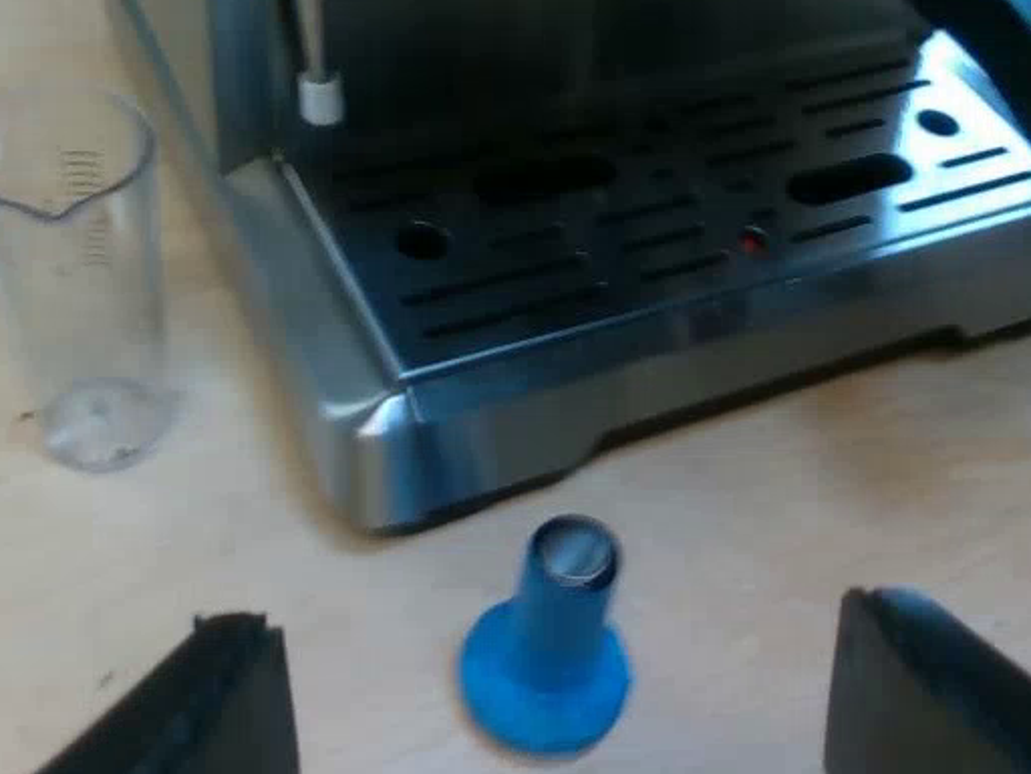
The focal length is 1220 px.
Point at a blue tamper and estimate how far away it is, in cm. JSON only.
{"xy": [548, 641], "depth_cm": 32.3}
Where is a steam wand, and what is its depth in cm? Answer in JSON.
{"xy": [311, 27], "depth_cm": 37.9}
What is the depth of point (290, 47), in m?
0.394
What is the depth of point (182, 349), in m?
0.434
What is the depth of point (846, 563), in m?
0.410
